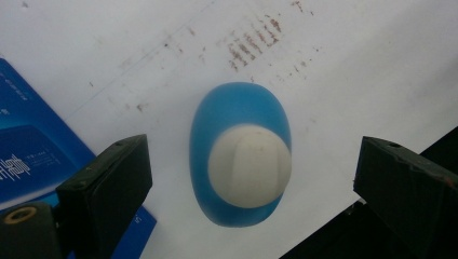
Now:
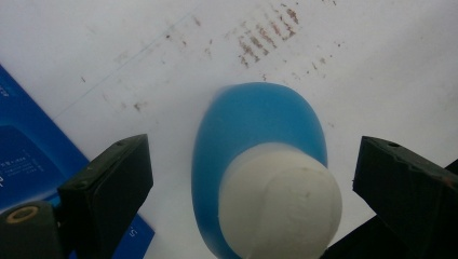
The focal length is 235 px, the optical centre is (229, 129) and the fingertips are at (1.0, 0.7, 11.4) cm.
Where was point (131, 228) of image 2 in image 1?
[135, 217]
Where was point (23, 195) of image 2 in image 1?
[45, 183]
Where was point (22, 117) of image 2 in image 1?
[38, 117]
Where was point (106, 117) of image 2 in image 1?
[112, 117]
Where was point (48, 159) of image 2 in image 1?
[63, 154]
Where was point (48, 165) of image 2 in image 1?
[63, 159]
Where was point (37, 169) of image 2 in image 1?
[55, 162]
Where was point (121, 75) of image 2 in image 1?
[125, 79]
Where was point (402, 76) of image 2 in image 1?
[373, 76]
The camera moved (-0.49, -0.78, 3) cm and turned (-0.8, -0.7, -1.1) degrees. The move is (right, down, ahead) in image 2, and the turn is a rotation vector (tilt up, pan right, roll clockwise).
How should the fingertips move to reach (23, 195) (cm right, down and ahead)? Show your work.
Match in image 1: (45, 183)
Lens distortion: small
Corrected for the turn = (45, 183) rotated by (0.8, 0.7, 1.1) degrees = (49, 176)
Shift in x = 49 - 23 = 26 px
Pixels from centre = 49 - 229 = -180 px
Depth = (focal length · move right - pixels from centre · move ahead) / shift = (235 · (-0.49) - (-180) · 3) / 26 = (-115.15 - (-540)) / 26 = 424.85 / 26 = 16.3 cm
Right of the camera = (x - centre x) · depth / focal length = (23 - 229) · 16.3 / 235 = -14.3 cm
Down from the camera = (y - centre y) · depth / focal length = (195 - 129) · 16.3 / 235 = 4.6 cm
Offset = (right, down, depth) - fingertips = (-14.3, 4.6, 16.3) - (1.0, 0.7, 11.4) = (-15.3, 3.9, 4.9) cm
Between the fingers? no
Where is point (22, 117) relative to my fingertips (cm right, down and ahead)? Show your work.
Match in image 1: (38, 117)
Lens distortion: small
Corrected for the turn = (38, 117) rotated by (0.8, 0.7, 1.1) degrees = (43, 110)
Shift in x = 43 - 22 = 21 px
Pixels from centre = 43 - 229 = -186 px
Depth = (focal length · move right - pixels from centre · move ahead) / shift = (235 · (-0.49) - (-186) · 3) / 21 = (-115.15 - (-558)) / 21 = 442.85 / 21 = 21.1 cm
Right of the camera ≈ -18.8 cm
Down from the camera ≈ -1.2 cm
Offset = (right, down, depth) - fingertips = (-18.8, -1.2, 21.1) - (1.0, 0.7, 11.4) = (-19.8, -1.9, 9.7) cm
Between the fingers? no
